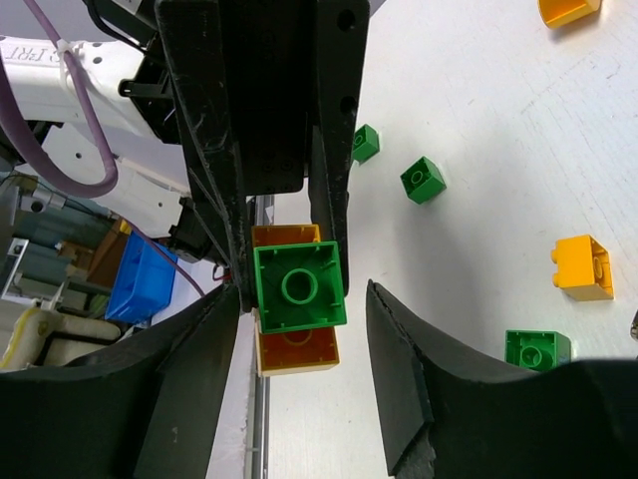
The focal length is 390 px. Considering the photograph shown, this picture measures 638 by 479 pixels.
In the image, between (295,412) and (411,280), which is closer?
(411,280)

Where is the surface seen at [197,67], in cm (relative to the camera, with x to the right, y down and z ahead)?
(-4.6, -6.7, 14.7)

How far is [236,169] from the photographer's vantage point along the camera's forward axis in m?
0.157

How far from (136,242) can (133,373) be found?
1.119 meters

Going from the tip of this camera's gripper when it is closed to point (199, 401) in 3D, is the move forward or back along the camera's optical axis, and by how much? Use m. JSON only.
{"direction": "back", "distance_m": 0.051}

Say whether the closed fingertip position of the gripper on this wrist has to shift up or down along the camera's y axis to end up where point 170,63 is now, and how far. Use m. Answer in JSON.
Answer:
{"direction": "up", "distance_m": 0.085}

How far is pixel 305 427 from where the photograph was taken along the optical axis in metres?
0.411

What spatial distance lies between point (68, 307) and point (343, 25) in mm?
4305

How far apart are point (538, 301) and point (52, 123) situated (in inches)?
19.42

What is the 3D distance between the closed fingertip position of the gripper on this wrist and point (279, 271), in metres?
0.011

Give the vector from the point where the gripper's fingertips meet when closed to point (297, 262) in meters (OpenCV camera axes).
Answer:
(-0.002, -0.010, 0.004)

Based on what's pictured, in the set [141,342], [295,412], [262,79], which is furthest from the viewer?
[295,412]

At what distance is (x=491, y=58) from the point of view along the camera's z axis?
1.261 ft

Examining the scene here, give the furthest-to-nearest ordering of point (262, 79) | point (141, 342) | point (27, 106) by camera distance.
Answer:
point (27, 106)
point (262, 79)
point (141, 342)

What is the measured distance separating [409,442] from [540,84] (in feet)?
1.152

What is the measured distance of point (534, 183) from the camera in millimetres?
303

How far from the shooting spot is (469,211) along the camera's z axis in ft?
1.125

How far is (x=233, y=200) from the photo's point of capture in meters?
0.156

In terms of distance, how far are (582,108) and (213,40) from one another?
28.3 centimetres

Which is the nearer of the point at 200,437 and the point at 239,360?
the point at 200,437

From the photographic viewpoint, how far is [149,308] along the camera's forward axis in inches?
37.02

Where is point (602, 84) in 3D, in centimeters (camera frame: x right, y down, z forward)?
(21.1, -12.0, 28.8)

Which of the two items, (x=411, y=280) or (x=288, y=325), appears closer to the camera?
(x=288, y=325)

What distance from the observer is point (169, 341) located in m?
0.086

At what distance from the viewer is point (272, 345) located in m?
0.157

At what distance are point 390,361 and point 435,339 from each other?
0.016m

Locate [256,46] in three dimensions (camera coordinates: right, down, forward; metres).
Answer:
(-0.027, -0.084, 0.164)
